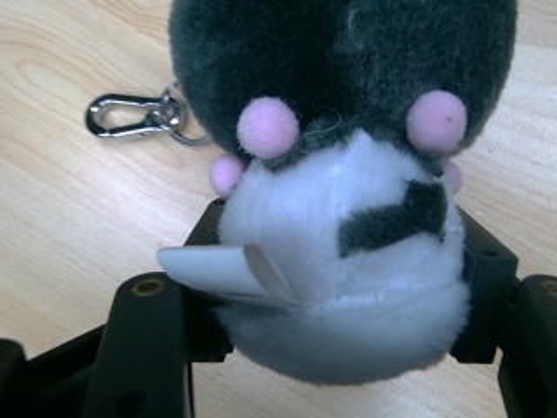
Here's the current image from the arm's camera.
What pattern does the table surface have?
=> Light wood grain
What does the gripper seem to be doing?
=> It seems to be grasping a plush toy on the table.
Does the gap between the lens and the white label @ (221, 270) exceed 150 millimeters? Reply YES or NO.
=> NO.
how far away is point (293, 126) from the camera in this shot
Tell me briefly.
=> The camera is 67 millimeters from point (293, 126).
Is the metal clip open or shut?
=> The metal clip looks shut.
